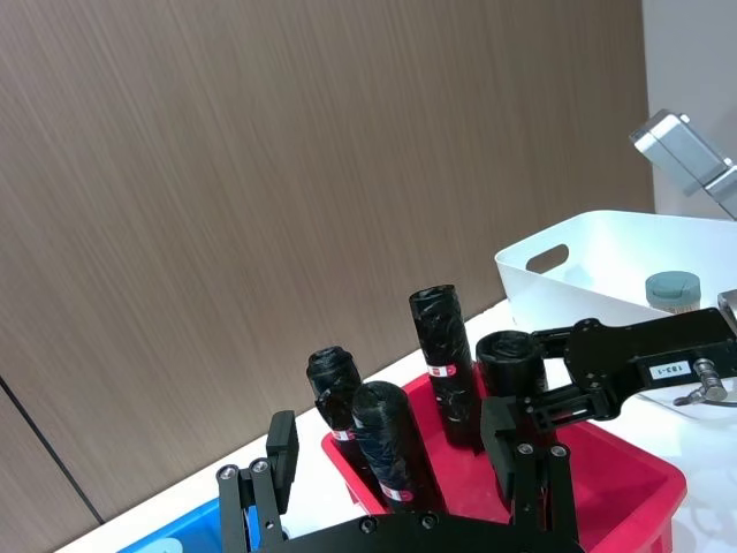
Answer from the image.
**Question:** Say the depth of point (50, 66).
**Answer:** Roughly 16.7 in from the viewpoint.

**Question:** Point (523, 251) and point (247, 114): which one is nearer to the camera?
**Answer:** Point (247, 114) is nearer the lens.

**Question:** Which sits closer to the camera, the black roll at (390, 447) or point (521, 309), in this frame?
**Answer:** The black roll at (390, 447) is the nearer one.

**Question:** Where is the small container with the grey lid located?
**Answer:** It is inside the white bin.

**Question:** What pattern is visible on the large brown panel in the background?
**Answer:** The panel has a fine, streaked wood-grain pattern.

**Question:** I'm trying to tell which is farther from the camera, point (156, 112) or point (586, 286).
**Answer:** It's point (586, 286).

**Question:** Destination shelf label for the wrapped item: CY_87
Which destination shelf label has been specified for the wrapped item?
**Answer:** CY_87

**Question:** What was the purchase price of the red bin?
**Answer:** The photo cannot show that.

